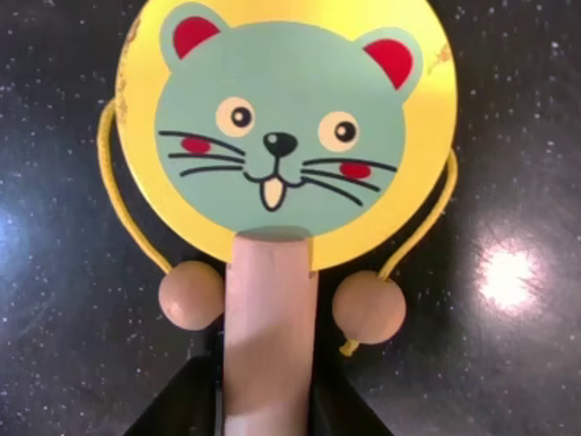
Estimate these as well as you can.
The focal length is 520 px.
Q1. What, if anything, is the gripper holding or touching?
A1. The gripper appears to be at the wooden handle of a toy rattle drum with an animal face on it.

Q2. Hey, which is nearer the camera, pixel x=153, y=347 or the yellow rattle drum at x=285, y=110?
A2. yellow rattle drum at x=285, y=110

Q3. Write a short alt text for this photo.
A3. Toy rattle drum with a cartoon animal face on a dark speckled surface

Q4. Based on this photo, what's the distance between the yellow rattle drum at x=285, y=110 and pixel x=301, y=276, in millimeters? A rough figure will do. Leave out the unit.
A4. 25

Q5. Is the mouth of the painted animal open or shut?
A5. Open

